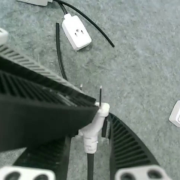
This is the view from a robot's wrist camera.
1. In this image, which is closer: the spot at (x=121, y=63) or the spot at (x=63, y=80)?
the spot at (x=63, y=80)
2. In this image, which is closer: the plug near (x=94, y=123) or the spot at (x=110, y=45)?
the plug near (x=94, y=123)
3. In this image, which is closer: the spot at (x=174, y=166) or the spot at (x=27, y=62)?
the spot at (x=27, y=62)
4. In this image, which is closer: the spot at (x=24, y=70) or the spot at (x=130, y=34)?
the spot at (x=24, y=70)
